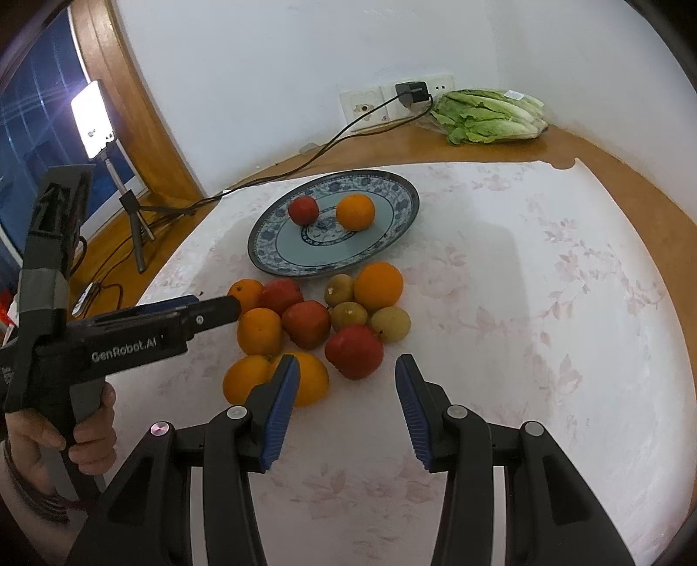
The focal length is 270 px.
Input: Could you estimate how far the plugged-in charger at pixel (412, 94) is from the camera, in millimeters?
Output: ~386 mm
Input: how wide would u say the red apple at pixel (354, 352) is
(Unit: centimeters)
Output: ~3.0 cm
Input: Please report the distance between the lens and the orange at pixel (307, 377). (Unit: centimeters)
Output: ~14.5 cm
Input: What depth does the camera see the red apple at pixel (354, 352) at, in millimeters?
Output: ~144 mm
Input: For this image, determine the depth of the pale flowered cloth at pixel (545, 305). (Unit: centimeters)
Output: ~15.0 cm
